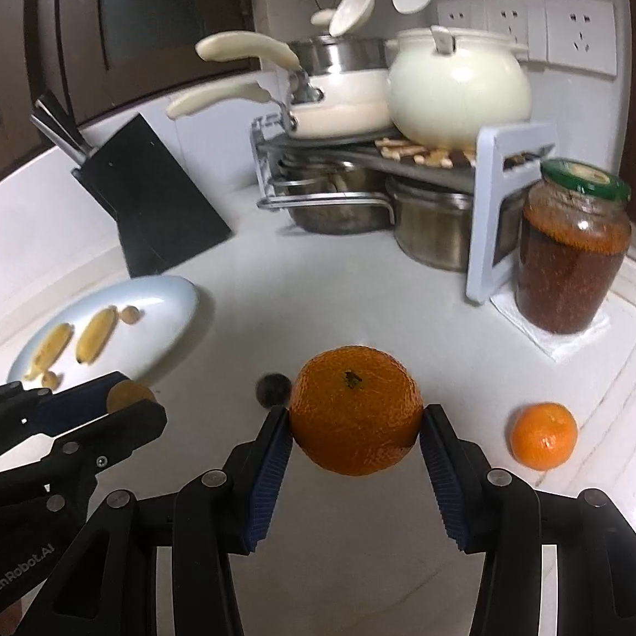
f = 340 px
Question: Given the smaller orange @ <544, 433> and the larger orange @ <354, 403>, return the one farther from the camera.
A) the smaller orange
B) the larger orange
Answer: A

Question: I need the width of the larger orange @ <354, 403>.
A) 1.7 inches
B) 1.2 inches
C) 2.5 inches
D) 3.7 inches
Answer: A

Question: How far away from the viewer does the plate @ <164, 299> sit?
A) 27.2 inches
B) 14.5 inches
C) 7.7 inches
D) 51.0 inches
Answer: B

Question: How far off is the jar @ <575, 239> from the larger orange @ <354, 403>?
A) 8.7 inches
B) 13.4 inches
Answer: A

Question: distance camera the jar @ <575, 239>
A) 12.7 inches
B) 8.4 inches
Answer: B

